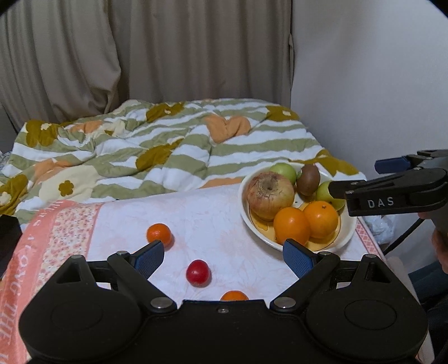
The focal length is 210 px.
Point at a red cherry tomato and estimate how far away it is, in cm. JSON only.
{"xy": [198, 273], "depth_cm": 24.7}
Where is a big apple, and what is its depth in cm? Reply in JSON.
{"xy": [270, 195], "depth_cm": 28.9}
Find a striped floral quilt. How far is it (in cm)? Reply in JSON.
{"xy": [168, 151], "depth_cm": 74.6}
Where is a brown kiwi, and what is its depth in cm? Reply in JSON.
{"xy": [308, 179], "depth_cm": 33.1}
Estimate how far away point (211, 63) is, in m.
1.161
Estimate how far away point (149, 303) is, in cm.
6.1
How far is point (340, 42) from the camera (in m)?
0.658
